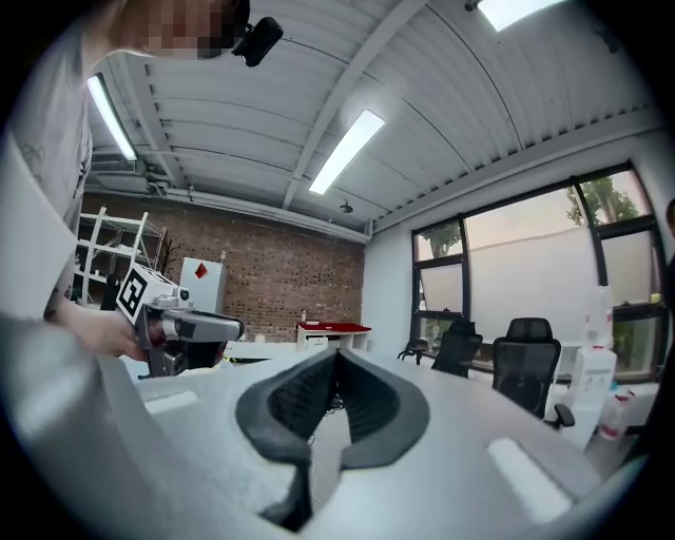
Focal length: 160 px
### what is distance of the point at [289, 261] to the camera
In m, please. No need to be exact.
It's about 2.9 m away.

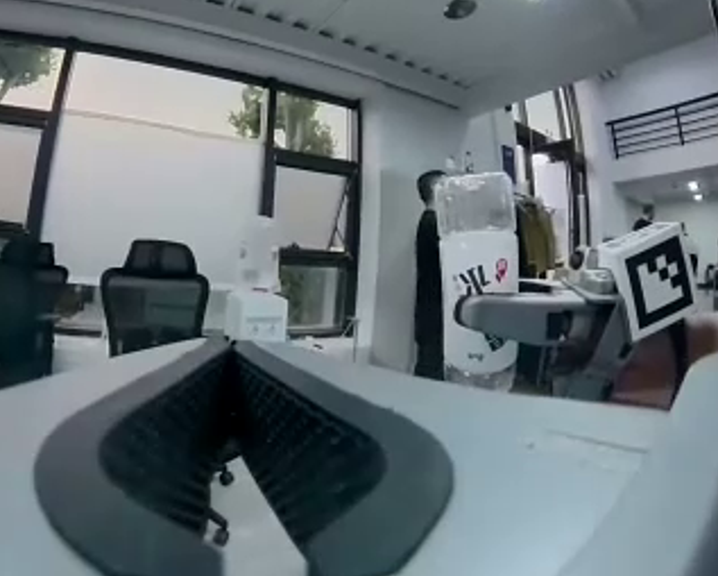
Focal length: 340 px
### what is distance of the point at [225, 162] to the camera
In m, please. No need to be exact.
It's about 2.4 m away.

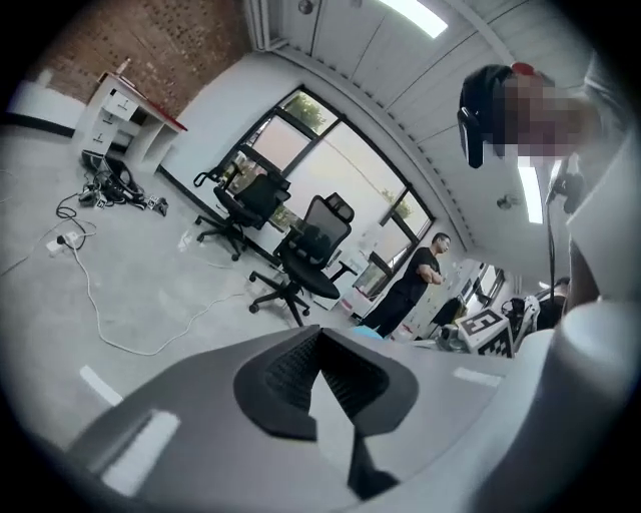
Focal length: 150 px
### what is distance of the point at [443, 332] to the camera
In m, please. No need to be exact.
It's about 0.2 m away.

